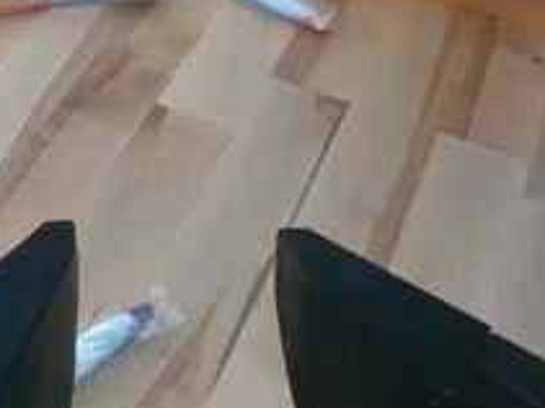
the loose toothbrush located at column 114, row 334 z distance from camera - 33cm
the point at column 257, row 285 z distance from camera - 36cm
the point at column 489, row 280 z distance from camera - 38cm
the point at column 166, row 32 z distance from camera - 45cm
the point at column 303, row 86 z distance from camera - 44cm
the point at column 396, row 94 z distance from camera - 44cm
